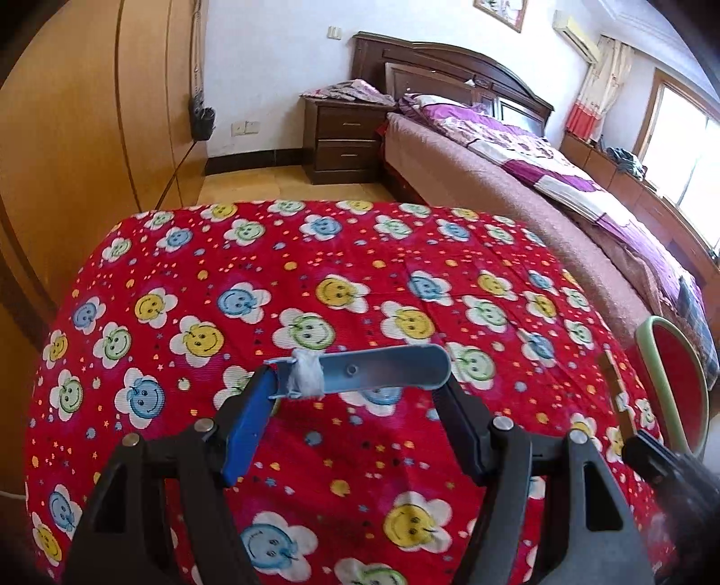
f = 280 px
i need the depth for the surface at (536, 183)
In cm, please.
83.4 cm.
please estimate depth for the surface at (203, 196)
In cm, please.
133.4 cm.
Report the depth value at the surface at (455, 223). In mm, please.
307 mm.
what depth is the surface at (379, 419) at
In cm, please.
14.6 cm.
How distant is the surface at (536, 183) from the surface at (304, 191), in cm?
117.7 cm.
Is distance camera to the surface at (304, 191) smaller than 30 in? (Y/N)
N.
